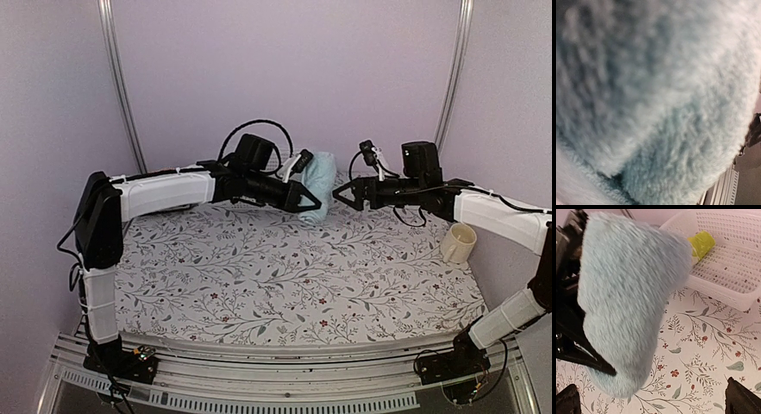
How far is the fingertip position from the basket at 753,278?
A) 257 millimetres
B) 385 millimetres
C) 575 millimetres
B)
